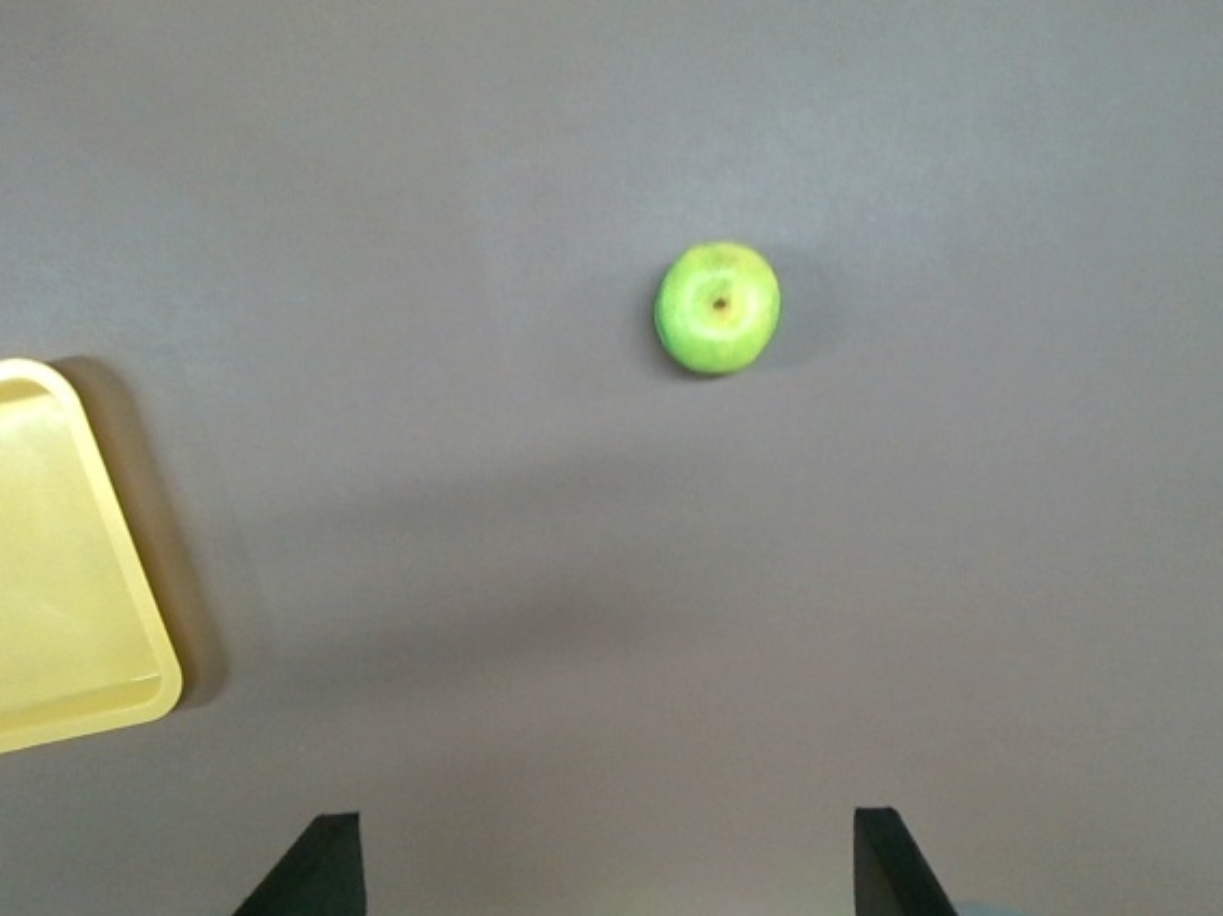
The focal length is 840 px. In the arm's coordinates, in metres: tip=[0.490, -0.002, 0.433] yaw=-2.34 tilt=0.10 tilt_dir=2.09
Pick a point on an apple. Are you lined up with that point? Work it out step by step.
Apple: pixel (718, 307)
Going straight down, the gripper lands at: (660, 476)
Offset right in the image ≈ 0.036 m
Offset up in the image ≈ 0.112 m
Image right, in the arm's axes = (cos(yaw), sin(yaw)) = (cos(-2.34), sin(-2.34)) = (-0.696, -0.718)
Image up, in the arm's axes = (-sin(yaw), cos(yaw)) = (0.718, -0.696)
Move = offset right * image right + offset up * image up = 0.036 * (-0.696, -0.718) + 0.112 * (0.718, -0.696) = (0.055, -0.104) m
Goal = tip + move = (0.490, -0.002) + (0.055, -0.104) = (0.545, -0.106) m
Distance to move = sqrt(0.055^2 + (-0.104)^2) = 0.118 m
Lined up (within 0.02 m)? 0.118 >= 0.02, so no
